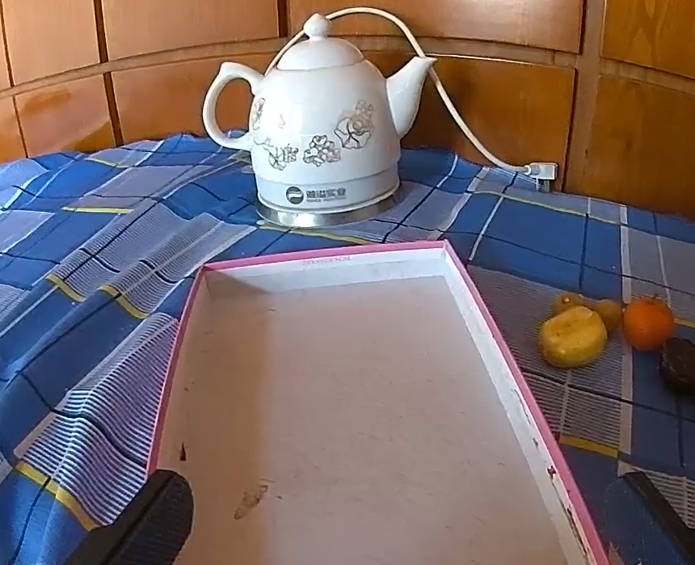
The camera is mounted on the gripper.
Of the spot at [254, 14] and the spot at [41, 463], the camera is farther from the spot at [254, 14].
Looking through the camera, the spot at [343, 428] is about 10.2in away.
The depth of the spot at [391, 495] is 8.7in.
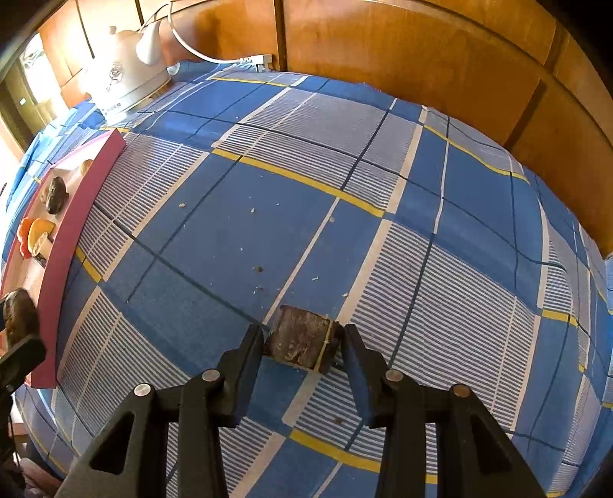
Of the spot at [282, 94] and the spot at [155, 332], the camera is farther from the spot at [282, 94].
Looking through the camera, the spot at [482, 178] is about 7.2in away.
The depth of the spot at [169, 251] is 6.0in.
